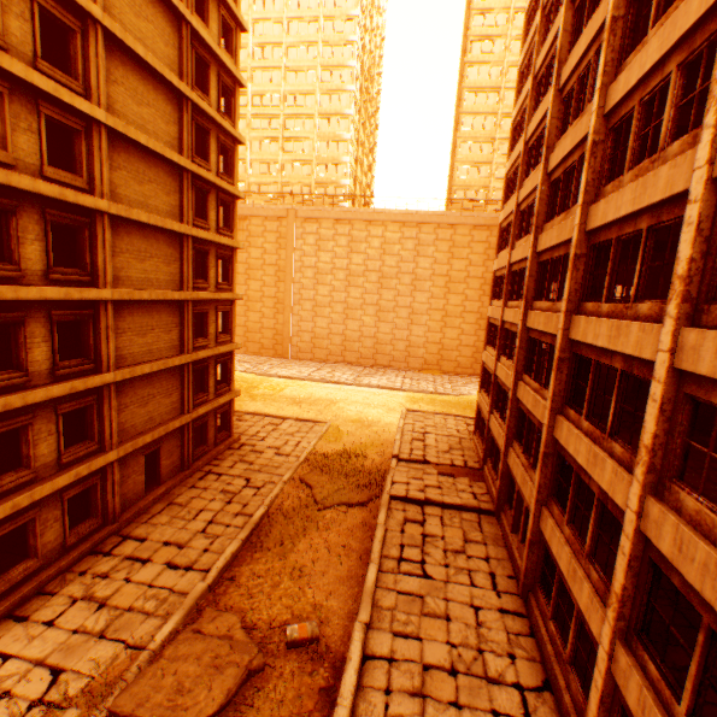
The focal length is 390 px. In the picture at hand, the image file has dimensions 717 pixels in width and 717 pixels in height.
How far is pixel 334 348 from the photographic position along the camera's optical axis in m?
48.9

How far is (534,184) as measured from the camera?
55.4 ft

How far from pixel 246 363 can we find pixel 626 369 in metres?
41.3

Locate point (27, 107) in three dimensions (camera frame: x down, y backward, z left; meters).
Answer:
(-7.18, -11.12, 9.48)

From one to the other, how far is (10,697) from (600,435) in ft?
50.4

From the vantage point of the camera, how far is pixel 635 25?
945 cm

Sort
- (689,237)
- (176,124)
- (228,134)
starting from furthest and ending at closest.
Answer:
(228,134) > (176,124) > (689,237)

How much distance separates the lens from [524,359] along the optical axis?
16256 millimetres

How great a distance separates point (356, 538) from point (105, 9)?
21450 millimetres

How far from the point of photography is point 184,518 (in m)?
16.8

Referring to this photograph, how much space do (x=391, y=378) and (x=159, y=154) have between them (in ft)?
99.5

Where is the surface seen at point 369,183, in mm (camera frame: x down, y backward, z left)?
(-32947, -72644, -2068)

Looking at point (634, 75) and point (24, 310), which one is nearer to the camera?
point (634, 75)

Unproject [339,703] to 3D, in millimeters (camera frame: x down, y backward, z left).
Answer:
(8053, -9011, 448)

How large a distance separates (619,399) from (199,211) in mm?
23574

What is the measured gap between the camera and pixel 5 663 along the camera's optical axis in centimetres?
1011

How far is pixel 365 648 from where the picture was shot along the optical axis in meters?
10.6

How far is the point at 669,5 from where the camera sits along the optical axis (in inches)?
416

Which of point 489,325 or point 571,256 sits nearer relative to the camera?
point 571,256

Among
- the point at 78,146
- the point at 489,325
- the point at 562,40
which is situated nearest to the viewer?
the point at 78,146

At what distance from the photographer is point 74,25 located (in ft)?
39.9

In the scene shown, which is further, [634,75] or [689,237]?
[634,75]

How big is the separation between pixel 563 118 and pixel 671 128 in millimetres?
8328
